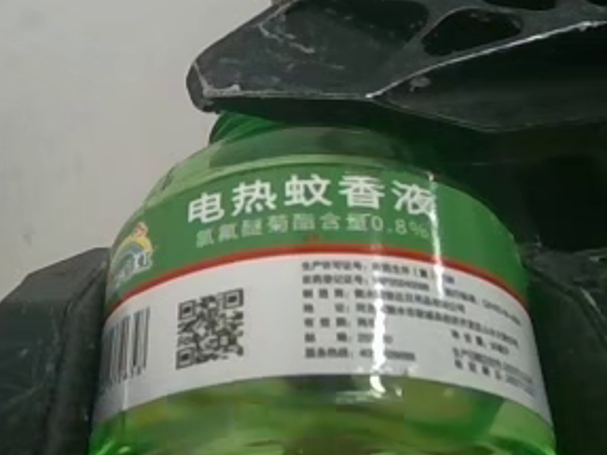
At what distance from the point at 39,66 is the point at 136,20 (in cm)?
6.4

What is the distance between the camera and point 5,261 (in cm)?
28.3

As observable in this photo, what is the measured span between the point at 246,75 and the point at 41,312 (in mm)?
31

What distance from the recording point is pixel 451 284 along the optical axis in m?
0.072

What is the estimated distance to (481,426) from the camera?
0.069m

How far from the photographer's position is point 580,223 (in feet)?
0.389

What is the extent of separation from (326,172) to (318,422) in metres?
0.022

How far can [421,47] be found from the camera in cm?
8.8

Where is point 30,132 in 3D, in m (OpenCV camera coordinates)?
(-0.098, -0.034, 0.290)

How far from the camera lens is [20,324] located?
0.073 m

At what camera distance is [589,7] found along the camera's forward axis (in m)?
0.091

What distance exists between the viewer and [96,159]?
32.4 cm

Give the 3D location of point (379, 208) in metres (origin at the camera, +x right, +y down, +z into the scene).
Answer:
(0.007, -0.002, 0.074)

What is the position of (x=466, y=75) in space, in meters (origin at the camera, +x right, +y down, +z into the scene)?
(0.016, -0.016, 0.086)

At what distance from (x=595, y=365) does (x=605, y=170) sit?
47 millimetres

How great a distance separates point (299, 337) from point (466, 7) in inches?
1.74

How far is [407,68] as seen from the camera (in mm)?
85

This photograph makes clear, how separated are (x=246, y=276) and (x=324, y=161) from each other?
0.044 feet
